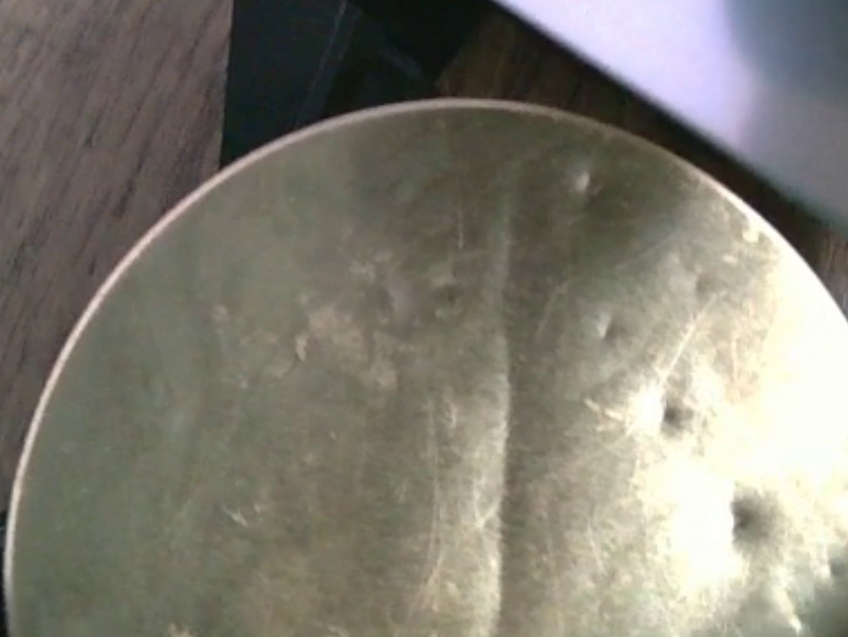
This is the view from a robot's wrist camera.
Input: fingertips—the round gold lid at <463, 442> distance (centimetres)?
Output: 2.1
